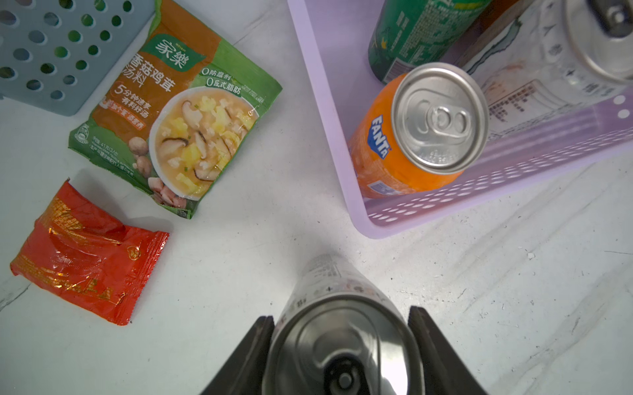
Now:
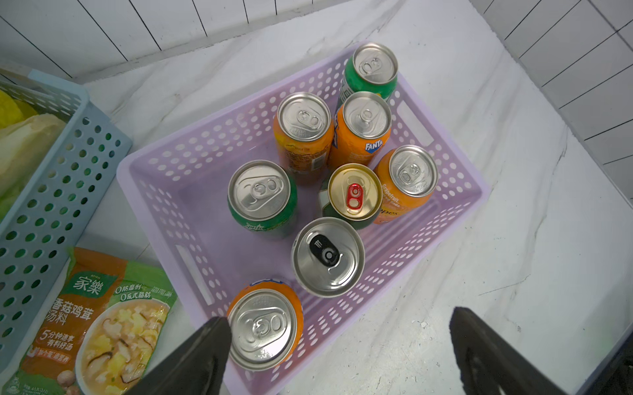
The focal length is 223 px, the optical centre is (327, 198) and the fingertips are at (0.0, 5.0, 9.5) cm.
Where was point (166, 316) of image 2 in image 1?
[253, 125]
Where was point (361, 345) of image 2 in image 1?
[454, 248]
